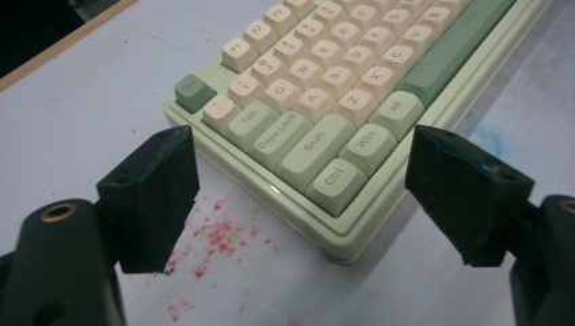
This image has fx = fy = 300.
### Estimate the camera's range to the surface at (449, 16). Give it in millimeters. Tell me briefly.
The camera sees the surface at (449, 16) at a depth of 163 mm.

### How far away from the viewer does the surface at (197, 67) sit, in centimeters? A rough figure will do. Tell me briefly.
The range from the camera to the surface at (197, 67) is 25 cm.

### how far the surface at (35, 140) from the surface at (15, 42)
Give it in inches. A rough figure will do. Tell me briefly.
As the crow flies, the surface at (35, 140) to the surface at (15, 42) is 59 in.

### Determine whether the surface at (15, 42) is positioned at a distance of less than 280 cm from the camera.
Yes

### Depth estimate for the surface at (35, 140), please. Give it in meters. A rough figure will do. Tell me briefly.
Looking through the camera, the surface at (35, 140) is about 0.24 m away.

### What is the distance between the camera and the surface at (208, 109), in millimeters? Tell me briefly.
The camera is separated from the surface at (208, 109) by 158 mm.

